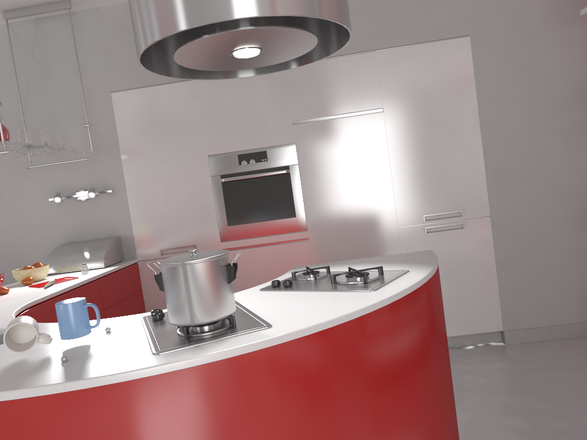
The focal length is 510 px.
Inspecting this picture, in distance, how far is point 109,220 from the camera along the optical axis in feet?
11.6

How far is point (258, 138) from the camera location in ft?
11.2

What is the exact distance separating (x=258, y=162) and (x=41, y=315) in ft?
5.37

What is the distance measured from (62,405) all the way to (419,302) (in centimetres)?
104

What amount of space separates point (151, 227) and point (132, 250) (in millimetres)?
212

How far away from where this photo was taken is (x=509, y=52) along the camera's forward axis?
3241 mm

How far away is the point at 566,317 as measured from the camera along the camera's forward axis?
334 cm

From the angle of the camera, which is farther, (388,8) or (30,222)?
(30,222)

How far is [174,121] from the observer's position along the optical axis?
344 cm

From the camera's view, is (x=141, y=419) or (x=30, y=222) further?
(x=30, y=222)

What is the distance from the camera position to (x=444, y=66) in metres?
3.28

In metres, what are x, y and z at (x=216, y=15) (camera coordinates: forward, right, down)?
(1.23, -0.19, -0.50)

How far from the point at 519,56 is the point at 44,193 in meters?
3.30

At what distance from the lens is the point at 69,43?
3.45 meters

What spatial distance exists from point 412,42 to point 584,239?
1.70 m

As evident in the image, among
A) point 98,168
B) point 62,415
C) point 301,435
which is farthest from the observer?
point 98,168

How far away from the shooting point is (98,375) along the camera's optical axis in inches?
43.7

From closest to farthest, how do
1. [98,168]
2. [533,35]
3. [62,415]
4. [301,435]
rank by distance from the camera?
[62,415]
[301,435]
[533,35]
[98,168]

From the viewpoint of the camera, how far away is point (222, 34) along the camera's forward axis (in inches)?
53.3

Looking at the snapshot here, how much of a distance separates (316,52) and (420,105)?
1.72 m

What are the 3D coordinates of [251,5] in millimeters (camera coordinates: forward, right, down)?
(1232, -102, -520)

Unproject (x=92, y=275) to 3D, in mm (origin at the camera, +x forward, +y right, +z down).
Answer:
(2951, -1170, 321)

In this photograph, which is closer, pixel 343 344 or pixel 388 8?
pixel 343 344
